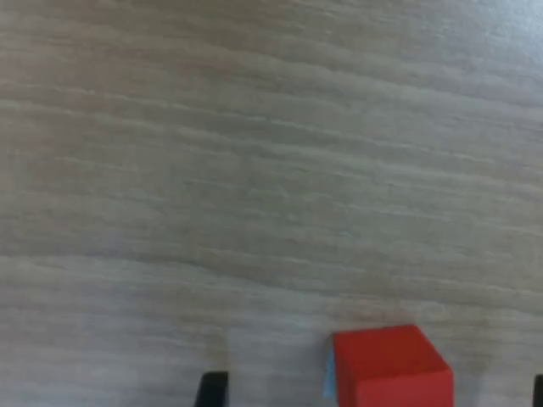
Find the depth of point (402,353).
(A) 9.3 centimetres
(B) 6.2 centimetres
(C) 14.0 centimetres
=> (C) 14.0 centimetres
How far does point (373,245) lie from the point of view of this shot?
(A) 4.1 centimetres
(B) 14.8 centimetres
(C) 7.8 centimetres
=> (B) 14.8 centimetres
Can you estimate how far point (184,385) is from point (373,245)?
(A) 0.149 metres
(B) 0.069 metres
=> (B) 0.069 metres
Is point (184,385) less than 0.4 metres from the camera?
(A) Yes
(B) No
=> (A) Yes
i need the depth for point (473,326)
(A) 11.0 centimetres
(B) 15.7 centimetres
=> (B) 15.7 centimetres
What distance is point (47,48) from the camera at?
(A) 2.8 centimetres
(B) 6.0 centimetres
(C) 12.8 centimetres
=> (C) 12.8 centimetres
